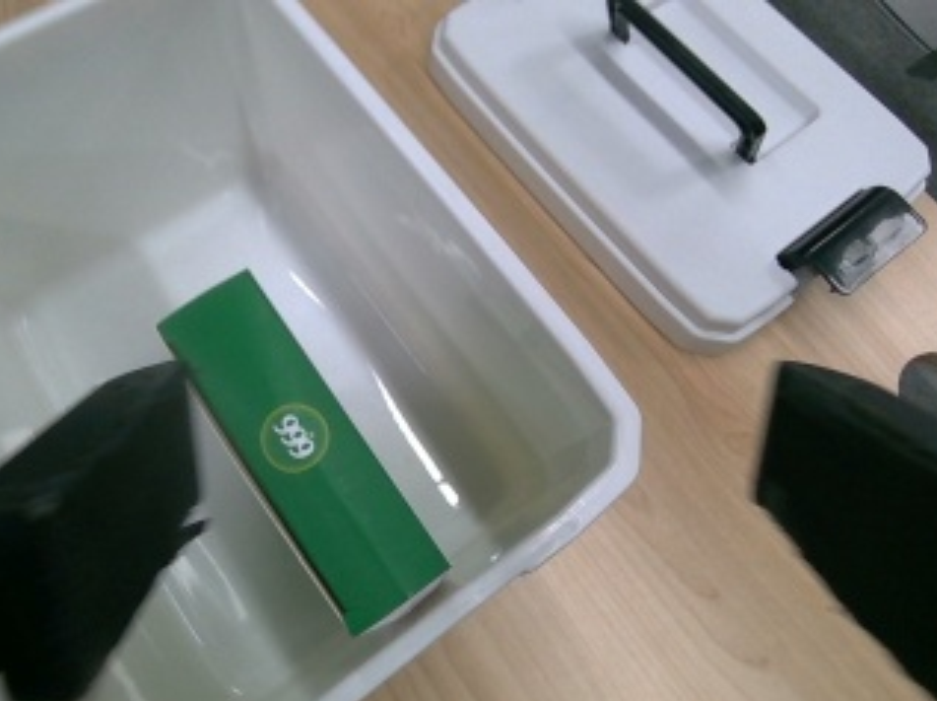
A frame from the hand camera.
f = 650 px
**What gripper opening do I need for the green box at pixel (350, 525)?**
Around 2.6 cm.

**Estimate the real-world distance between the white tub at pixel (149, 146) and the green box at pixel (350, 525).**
Around 21.5 cm.

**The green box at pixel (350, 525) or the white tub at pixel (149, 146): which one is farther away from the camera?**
The white tub.

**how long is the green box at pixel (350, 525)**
Around 9.0 cm.

